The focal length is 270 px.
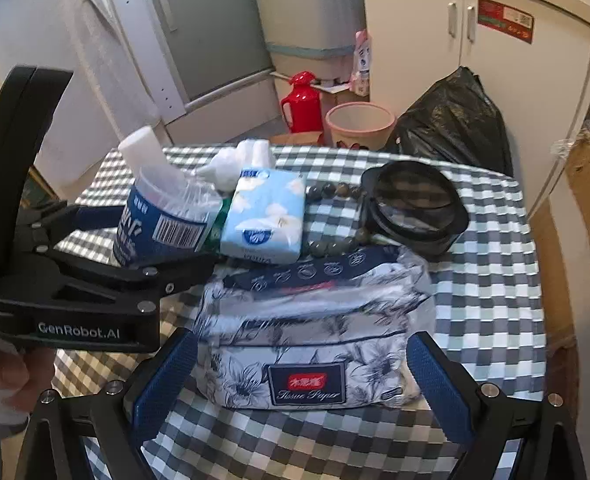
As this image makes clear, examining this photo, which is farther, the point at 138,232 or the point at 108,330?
the point at 138,232

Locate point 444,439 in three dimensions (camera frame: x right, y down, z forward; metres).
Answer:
(0.081, 0.107, 0.100)

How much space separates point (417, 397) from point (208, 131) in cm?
137.9

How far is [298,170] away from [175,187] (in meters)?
0.134

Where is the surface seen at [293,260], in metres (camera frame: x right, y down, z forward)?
(-0.001, 0.013, 0.175)

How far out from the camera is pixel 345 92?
0.911m

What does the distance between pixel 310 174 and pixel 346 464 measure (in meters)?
0.230

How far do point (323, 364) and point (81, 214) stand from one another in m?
0.184

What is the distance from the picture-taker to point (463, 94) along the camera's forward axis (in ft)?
1.569

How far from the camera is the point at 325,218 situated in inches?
8.54

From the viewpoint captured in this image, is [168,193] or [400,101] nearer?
[168,193]

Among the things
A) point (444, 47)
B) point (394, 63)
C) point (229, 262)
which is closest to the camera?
point (229, 262)

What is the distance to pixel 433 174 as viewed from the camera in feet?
0.524

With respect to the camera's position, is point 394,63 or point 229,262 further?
point 394,63

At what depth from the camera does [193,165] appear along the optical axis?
0.980 feet

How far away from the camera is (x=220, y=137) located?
4.263 feet

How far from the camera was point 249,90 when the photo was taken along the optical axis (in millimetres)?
1200

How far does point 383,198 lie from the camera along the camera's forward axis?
6.08 inches

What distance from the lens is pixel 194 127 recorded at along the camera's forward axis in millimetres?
1185

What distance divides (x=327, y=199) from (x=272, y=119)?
52.00 inches

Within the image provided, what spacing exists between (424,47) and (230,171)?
0.720 meters

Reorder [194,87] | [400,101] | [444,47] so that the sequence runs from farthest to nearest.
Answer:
1. [194,87]
2. [400,101]
3. [444,47]

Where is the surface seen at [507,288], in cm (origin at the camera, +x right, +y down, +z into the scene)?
(14.3, 3.0, 13.9)
